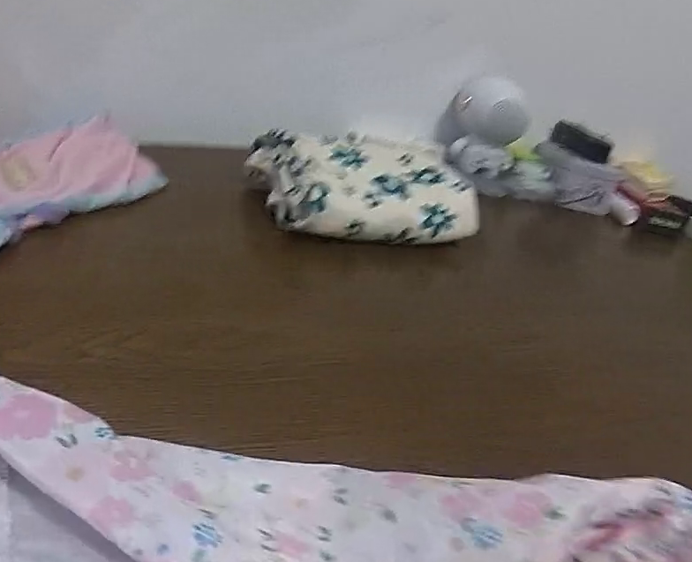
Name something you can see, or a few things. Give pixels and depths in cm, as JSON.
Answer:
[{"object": "pink floral garment", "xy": [235, 540], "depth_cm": 22.6}, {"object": "brown table", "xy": [323, 337], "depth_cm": 39.6}, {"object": "folded pink garment", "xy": [23, 187], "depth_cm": 45.3}]

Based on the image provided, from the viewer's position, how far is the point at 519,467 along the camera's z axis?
1.104 feet

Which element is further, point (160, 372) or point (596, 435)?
point (596, 435)

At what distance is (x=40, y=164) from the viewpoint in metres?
0.478

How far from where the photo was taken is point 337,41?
686 mm

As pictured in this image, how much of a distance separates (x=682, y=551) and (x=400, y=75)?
1.967 feet

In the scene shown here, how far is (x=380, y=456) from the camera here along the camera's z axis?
0.316 metres

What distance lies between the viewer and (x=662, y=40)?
0.830m

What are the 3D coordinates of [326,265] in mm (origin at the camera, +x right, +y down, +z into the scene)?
(-14, -12, 481)

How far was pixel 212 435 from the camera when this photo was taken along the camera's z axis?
299mm

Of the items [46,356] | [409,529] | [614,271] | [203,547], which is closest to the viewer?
[203,547]

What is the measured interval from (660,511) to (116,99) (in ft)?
1.954

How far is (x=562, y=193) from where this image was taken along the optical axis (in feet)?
2.639

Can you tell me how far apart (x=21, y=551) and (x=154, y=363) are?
0.144m

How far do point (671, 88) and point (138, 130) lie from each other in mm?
751

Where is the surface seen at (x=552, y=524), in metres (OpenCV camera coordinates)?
(0.086, 0.093, 0.243)

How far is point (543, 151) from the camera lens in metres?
0.827

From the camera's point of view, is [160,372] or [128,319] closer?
[160,372]
